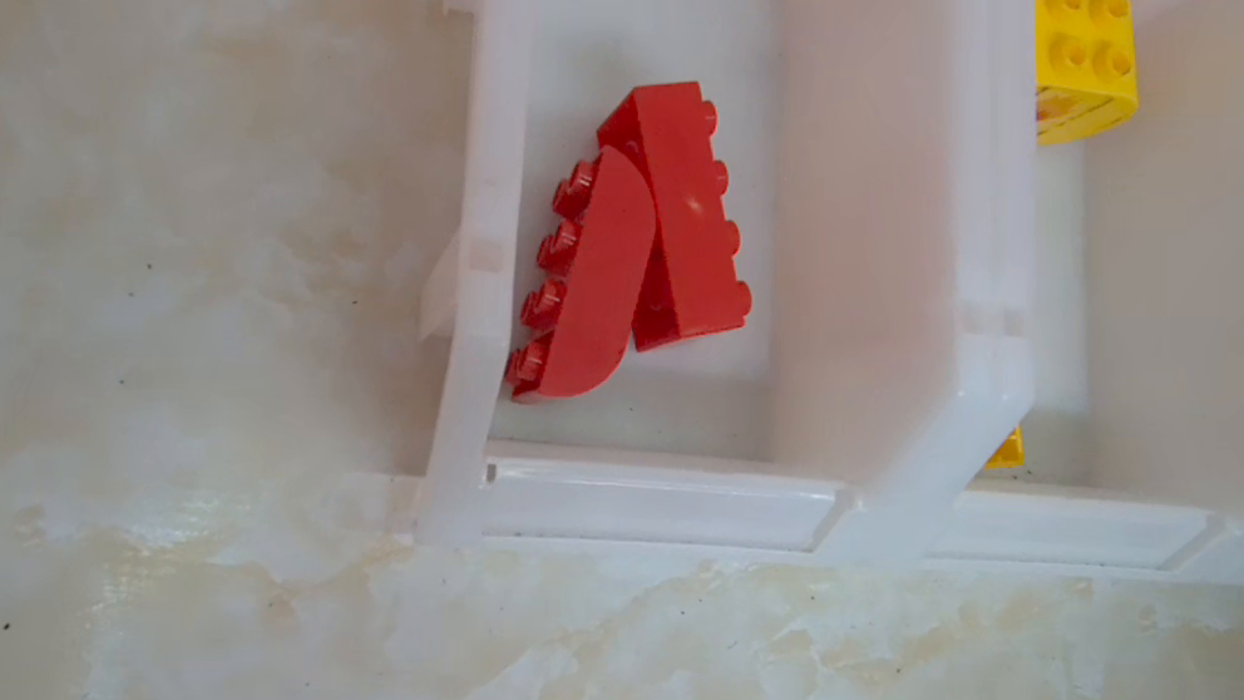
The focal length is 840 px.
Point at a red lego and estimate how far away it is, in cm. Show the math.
Pixel: (590, 259)
Edge pixels: (555, 397), (620, 152)
Apparent size = √((620 - 555)² + (397 - 152)²) = 253 px
Actual size ≈ 6.3 cm
Distance = focal length × actual size / apparent size = 840 × 6.3 / 253 = 20.9 cm
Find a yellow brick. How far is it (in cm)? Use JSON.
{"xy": [1084, 19], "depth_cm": 25.3}
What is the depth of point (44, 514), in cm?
21.0
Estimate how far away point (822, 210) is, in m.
0.244
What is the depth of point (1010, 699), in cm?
27.3
